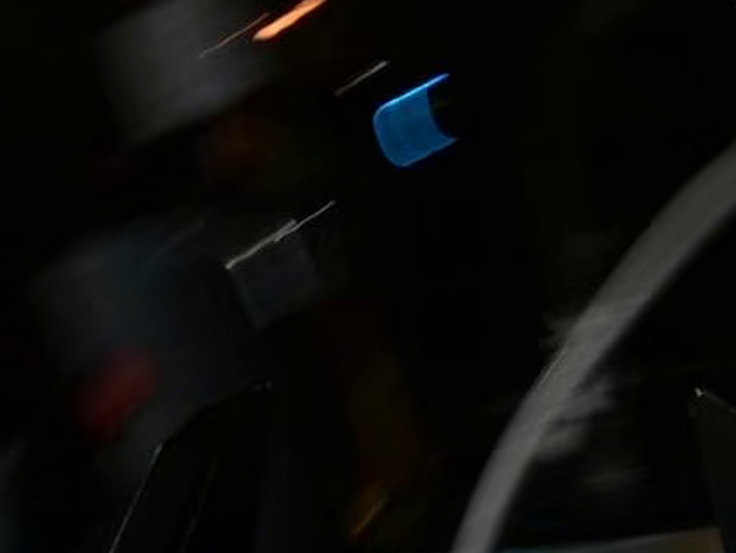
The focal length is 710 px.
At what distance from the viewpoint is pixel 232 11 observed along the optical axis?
0.517 meters

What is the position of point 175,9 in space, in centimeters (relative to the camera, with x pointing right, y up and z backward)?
(-13.7, 19.1, -52.8)

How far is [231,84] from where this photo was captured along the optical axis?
0.527 meters

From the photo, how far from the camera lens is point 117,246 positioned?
40.9cm

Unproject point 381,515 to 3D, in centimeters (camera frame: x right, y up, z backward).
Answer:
(0.9, -16.4, -48.1)

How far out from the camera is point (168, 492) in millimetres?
78

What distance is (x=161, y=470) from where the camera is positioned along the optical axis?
82 millimetres

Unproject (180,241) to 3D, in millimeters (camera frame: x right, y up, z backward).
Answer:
(-103, 19, -404)

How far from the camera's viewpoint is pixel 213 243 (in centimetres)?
40.4

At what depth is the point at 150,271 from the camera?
40.6 cm

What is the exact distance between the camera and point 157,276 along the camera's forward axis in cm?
40.6

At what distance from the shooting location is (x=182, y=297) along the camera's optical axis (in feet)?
1.336
